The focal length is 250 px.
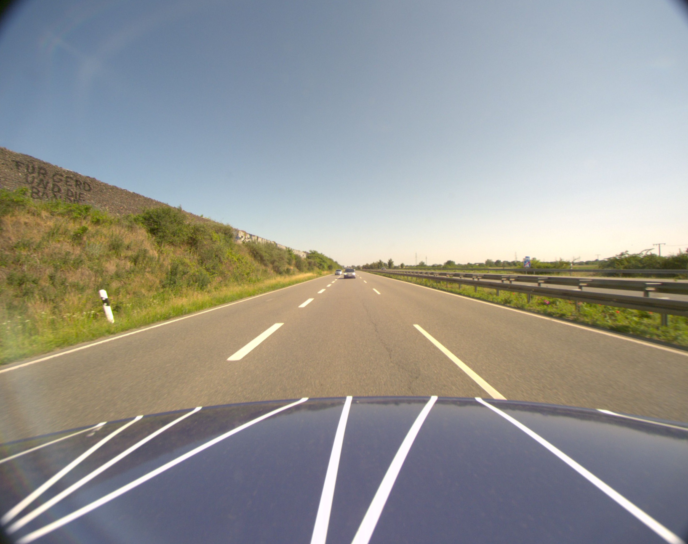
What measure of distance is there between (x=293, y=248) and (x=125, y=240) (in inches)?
2093

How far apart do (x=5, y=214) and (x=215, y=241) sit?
506 inches

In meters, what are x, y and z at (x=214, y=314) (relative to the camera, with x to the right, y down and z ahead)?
(-5.21, 1.73, 10.30)

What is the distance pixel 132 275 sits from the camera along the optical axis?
41.9 ft

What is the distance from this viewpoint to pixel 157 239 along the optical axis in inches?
648

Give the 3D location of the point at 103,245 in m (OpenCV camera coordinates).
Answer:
(-11.69, -1.29, 12.51)

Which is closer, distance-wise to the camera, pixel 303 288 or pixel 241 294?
pixel 241 294

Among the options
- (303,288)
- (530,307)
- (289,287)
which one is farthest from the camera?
(289,287)

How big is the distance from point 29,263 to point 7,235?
5.66 feet

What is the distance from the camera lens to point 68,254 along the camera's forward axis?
401 inches

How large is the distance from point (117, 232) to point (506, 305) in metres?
19.9

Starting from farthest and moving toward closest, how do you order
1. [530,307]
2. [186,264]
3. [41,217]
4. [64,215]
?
[186,264], [64,215], [41,217], [530,307]

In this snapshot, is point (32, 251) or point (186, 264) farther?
point (186, 264)

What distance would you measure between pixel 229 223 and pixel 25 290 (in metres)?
19.3

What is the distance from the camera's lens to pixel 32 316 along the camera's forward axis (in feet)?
26.4

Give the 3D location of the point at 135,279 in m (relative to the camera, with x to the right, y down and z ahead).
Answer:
(-10.33, 0.35, 12.69)

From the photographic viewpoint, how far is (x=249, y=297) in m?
16.1

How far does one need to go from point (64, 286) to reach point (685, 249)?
141 feet

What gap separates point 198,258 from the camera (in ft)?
63.2

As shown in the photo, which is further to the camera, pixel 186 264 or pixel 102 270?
pixel 186 264

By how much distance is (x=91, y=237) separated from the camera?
41.1ft

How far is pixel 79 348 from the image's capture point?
6.12 metres

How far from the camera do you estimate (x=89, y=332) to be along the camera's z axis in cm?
679
